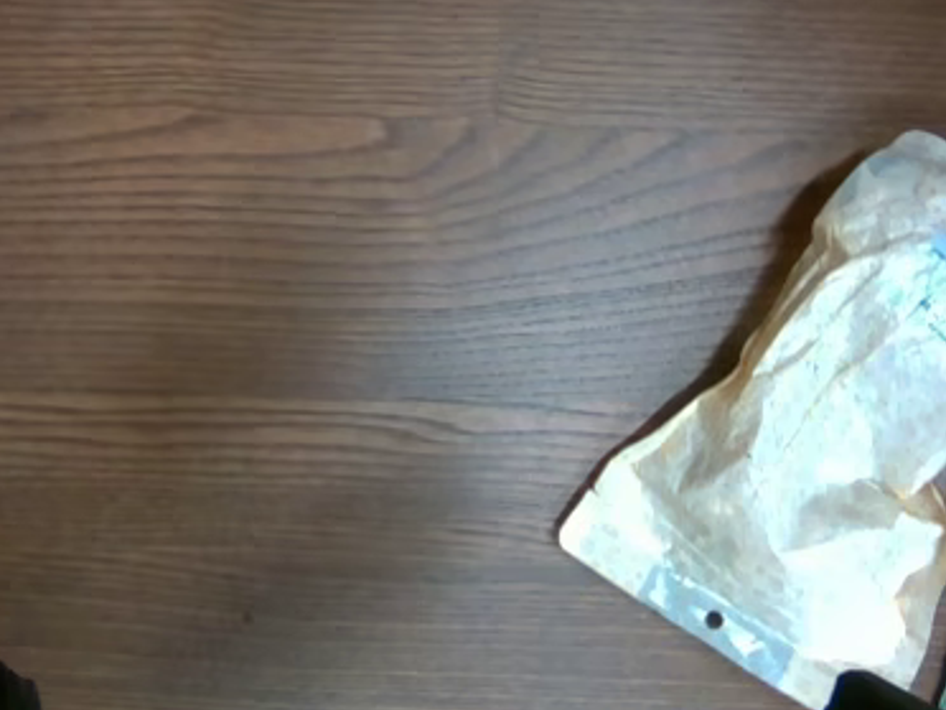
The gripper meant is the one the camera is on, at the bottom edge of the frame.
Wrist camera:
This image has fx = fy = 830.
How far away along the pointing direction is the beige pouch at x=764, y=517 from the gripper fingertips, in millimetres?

209 mm

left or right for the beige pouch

Right

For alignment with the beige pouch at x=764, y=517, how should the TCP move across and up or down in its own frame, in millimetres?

Right 138 mm / down 111 mm

